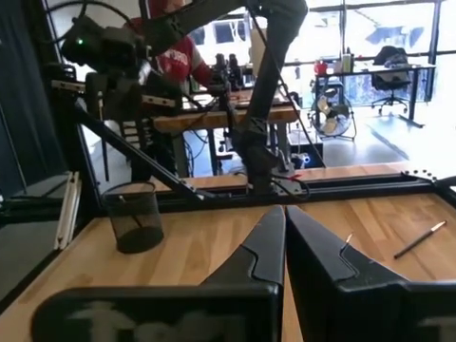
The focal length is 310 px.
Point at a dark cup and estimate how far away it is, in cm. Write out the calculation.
Pixel: (136, 218)
Edges: (126, 183), (140, 252)
Size in the image = sqrt((140 - 126)**2 + (252 - 183)**2) = 70 px
Real size ~ 12.3 cm
Distance from the camera = focal length * real size / size in the image = 310 * 12.3 / 70 = 54.5 cm
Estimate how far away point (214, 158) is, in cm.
243.9
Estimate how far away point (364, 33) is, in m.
4.24
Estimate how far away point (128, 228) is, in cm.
51.7
